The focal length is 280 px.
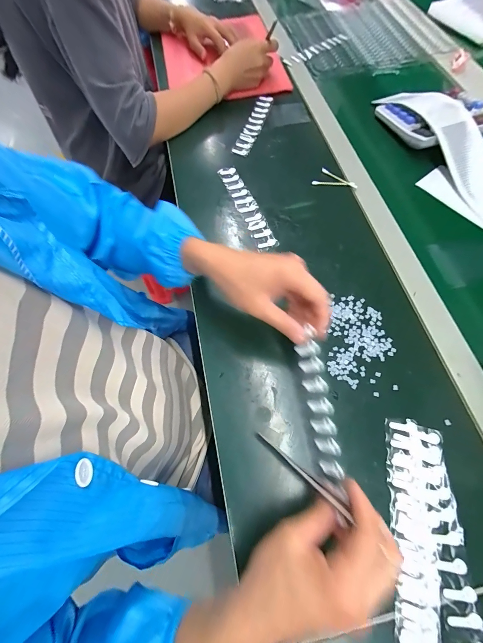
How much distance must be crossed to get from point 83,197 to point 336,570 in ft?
1.435

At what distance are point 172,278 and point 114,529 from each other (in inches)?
10.05

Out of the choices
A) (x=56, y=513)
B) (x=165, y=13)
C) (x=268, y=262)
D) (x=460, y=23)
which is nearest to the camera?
(x=56, y=513)

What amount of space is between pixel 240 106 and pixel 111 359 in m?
0.596

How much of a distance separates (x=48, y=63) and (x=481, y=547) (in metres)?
0.939

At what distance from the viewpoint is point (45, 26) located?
45.3 centimetres

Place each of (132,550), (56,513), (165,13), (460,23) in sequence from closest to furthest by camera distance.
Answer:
(56,513)
(132,550)
(165,13)
(460,23)

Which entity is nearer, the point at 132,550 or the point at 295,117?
the point at 132,550

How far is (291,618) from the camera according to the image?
198 millimetres

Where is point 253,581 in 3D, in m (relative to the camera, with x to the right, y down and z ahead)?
(0.010, 0.213, 0.227)

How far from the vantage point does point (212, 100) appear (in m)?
0.575

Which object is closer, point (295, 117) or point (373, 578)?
point (373, 578)

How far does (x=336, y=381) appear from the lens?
347 millimetres

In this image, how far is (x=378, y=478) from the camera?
0.985 ft

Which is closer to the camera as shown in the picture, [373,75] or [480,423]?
[480,423]

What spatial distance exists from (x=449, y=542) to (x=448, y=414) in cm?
12.8

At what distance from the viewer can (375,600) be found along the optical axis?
7.75 inches

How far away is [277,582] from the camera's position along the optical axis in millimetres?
215

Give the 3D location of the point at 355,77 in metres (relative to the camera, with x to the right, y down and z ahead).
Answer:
(0.284, -0.607, 0.690)

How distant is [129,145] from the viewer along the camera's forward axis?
513mm

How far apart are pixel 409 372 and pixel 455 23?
111.2cm

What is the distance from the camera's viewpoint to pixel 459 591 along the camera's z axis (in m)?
0.258

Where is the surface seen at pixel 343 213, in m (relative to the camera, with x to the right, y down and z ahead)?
(0.170, -0.180, 0.462)
